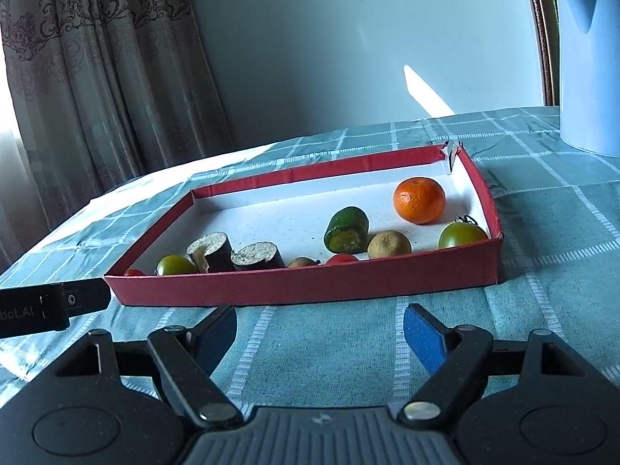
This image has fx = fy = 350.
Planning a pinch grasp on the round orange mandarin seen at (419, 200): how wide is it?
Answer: Approximately 4.4 centimetres.
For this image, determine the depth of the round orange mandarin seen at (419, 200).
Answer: It's about 26.6 centimetres away.
